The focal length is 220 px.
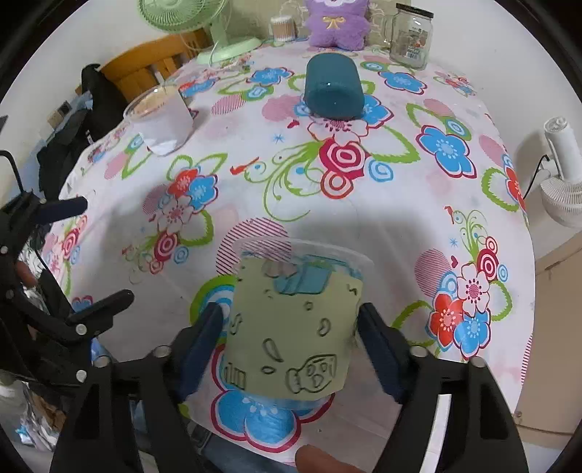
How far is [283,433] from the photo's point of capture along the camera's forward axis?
0.12 meters

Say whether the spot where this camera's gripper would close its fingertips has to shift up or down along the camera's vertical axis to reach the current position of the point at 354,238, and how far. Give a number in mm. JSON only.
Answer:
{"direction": "up", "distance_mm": 44}

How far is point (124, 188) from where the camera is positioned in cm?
23.0

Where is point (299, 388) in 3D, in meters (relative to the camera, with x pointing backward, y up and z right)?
(-0.082, -0.060, 0.004)

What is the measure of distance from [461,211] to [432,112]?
0.17 meters

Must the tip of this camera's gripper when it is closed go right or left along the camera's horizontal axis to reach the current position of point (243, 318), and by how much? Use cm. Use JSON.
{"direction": "left", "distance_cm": 2.2}

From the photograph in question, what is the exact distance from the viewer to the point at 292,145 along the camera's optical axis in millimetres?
210

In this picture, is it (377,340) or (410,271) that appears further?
(410,271)

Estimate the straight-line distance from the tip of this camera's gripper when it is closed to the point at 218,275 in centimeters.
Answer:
6.9

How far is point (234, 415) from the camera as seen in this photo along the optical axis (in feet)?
0.41

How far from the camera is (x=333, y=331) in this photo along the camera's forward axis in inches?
3.68

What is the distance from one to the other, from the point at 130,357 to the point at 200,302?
0.10 metres

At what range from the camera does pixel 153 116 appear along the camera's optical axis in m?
0.18

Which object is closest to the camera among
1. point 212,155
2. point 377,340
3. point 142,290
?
point 377,340

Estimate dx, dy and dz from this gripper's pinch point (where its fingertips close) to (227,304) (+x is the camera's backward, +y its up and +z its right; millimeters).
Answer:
(-28, -5, -47)

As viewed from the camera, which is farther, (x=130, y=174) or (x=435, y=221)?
(x=130, y=174)

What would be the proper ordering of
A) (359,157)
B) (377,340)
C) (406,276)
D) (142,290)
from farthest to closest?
1. (359,157)
2. (142,290)
3. (406,276)
4. (377,340)

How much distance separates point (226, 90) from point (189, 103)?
65 millimetres

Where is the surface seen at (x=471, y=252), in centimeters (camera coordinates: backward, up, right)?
(-14.5, -0.3, 15.7)

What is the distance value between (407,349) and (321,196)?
0.455ft

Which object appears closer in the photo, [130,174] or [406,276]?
[406,276]

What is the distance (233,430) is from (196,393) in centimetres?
4.0

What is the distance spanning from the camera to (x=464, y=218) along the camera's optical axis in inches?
6.19

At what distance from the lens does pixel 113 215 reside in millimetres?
214

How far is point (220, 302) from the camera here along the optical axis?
0.16 m

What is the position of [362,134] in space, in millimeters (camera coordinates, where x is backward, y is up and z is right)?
(-207, 122, 78)

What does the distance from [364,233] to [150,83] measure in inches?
39.07
